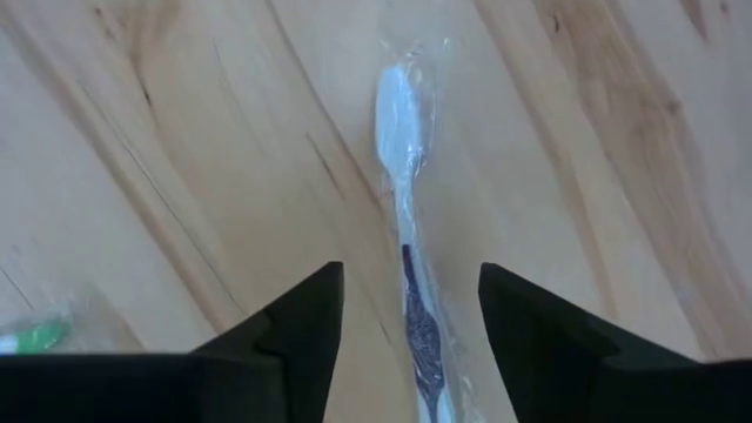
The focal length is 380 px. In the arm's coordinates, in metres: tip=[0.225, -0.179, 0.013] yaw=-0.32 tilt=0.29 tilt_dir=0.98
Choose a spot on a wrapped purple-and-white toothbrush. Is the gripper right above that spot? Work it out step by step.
Wrapped purple-and-white toothbrush: at (409, 235)
Going straight down, the gripper lands at: (401, 259)
Gap right in the picture ≈ 0.002 m
Gap up in the picture ≈ 0.009 m
Picture right, in the arm's axes = (cos(yaw), sin(yaw)) = (cos(-0.32), sin(-0.32)) = (0.949, -0.315)
Picture up, in the arm's axes = (-sin(yaw), cos(yaw)) = (0.315, 0.949)
Move = gap right × picture right + gap up × picture up = 0.002 × (0.949, -0.315) + 0.009 × (0.315, 0.949) = (0.005, 0.008) m
Goal = tip + move = (0.225, -0.179) + (0.005, 0.008) = (0.230, -0.171) m
Length of the move = √(0.005² + 0.008²) = 0.009 m
Lined up (within 0.02 m)? 0.009 < 0.02, so yes
